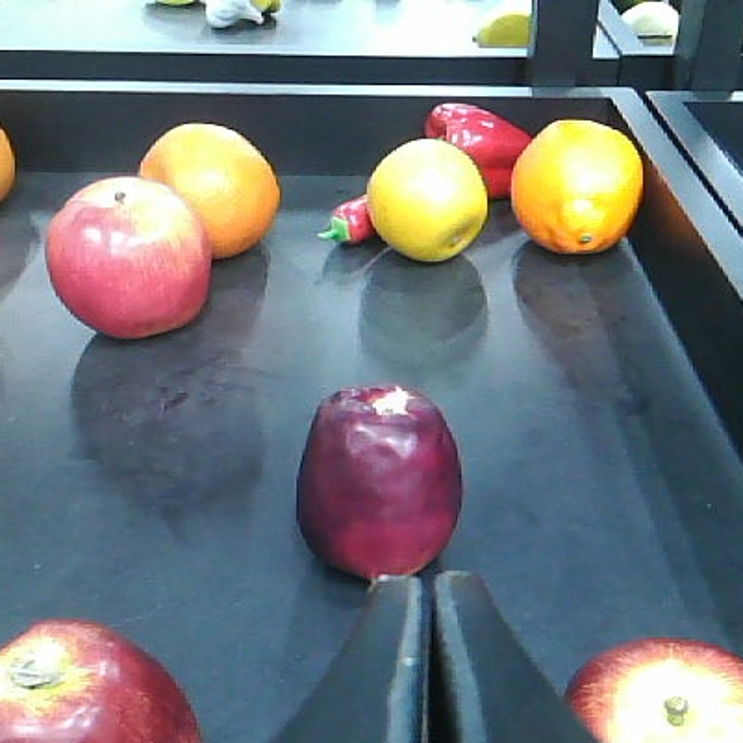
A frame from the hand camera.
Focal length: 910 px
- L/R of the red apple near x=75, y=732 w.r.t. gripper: left
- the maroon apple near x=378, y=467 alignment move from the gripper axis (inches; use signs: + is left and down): +0.6, +3.3
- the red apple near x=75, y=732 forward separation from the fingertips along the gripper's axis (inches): 4.7
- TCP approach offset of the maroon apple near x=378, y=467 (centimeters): 24.2
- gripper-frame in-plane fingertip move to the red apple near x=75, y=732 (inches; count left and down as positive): +3.9, +4.5
